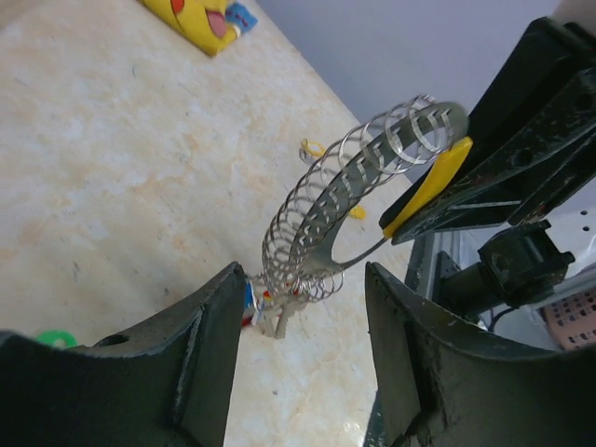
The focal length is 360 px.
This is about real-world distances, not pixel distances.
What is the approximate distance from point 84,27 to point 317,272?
309 mm

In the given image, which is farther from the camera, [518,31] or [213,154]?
[518,31]

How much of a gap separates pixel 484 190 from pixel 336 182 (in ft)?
0.382

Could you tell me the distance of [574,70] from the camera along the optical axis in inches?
6.41

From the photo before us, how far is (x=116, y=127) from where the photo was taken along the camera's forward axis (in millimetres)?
282

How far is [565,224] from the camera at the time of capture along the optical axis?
41.8 centimetres

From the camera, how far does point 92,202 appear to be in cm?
23.4

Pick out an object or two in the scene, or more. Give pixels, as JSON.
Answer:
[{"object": "keys", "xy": [256, 302]}, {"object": "thin silvery ring", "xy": [354, 191]}]

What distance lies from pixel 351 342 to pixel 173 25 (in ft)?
1.292

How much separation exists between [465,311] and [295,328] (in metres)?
0.296

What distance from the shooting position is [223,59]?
1.506 feet

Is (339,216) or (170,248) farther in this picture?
(170,248)

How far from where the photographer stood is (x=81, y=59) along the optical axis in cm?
29.5

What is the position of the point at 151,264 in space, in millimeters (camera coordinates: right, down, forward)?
(-100, 26, 239)

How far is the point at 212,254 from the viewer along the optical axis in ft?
0.916

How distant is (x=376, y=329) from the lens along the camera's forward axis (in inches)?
4.82

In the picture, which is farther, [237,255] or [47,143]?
[237,255]

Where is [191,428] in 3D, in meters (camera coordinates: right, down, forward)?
(-0.025, 0.047, 0.082)
